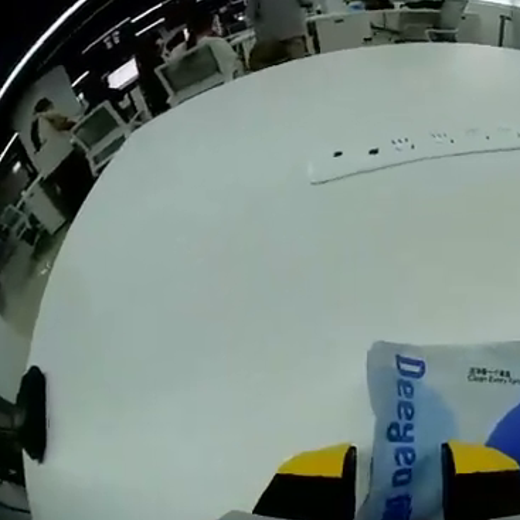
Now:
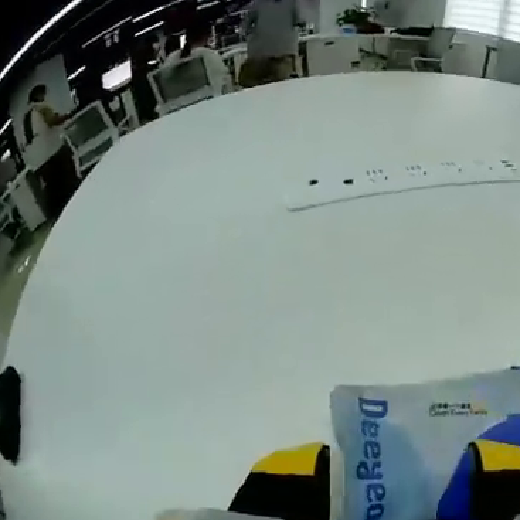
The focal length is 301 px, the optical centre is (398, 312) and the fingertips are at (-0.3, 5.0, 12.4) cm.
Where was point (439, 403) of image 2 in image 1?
[478, 368]
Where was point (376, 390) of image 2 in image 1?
[414, 349]
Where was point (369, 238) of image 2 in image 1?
[398, 207]
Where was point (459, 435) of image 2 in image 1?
[495, 404]
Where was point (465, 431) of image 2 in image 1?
[501, 400]
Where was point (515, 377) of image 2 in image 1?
out of view
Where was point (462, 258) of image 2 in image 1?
[495, 225]
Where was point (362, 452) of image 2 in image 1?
[395, 412]
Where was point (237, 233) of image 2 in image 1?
[264, 209]
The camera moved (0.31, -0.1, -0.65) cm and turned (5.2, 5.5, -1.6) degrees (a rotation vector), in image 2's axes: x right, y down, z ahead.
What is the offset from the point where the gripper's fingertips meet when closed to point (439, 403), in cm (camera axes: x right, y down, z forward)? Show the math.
In image 1: (478, 368)
Lens distortion: small
With the camera's turn undone = (478, 368) rotated by (-5.2, -5.5, 1.6) degrees = (447, 397)
Shift in x = 447 - 439 = 8 px, too small to triangulate
Estimated depth ≈ 14.2 cm
Right of the camera = (x - centre x) * depth / focal length = (439 - 398) * 14.2 / 301 = 1.9 cm
Down from the camera = (y - centre y) * depth / focal length = (403 - 312) * 14.2 / 301 = 4.3 cm
From the fingertips = (right, down, depth) - fingertips = (1.9, 4.3, 14.2) - (-0.3, 5.0, 12.4) = (2.2, -0.7, 1.8) cm
Between the fingers? no
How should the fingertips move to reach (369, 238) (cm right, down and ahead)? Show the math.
In image 1: (398, 207)
Lens distortion: small
With the camera's turn undone = (398, 207) rotated by (-5.2, -5.5, 1.6) degrees = (372, 236)
Shift in x = 372 - 369 = 3 px, too small to triangulate
Estimated depth ≈ 22.1 cm
Right of the camera ≈ -2.2 cm
Down from the camera ≈ -5.6 cm
From the fingertips = (right, down, depth) - fingertips = (-2.2, -5.6, 22.1) - (-0.3, 5.0, 12.4) = (-1.9, -10.6, 9.7) cm
Between the fingers? no
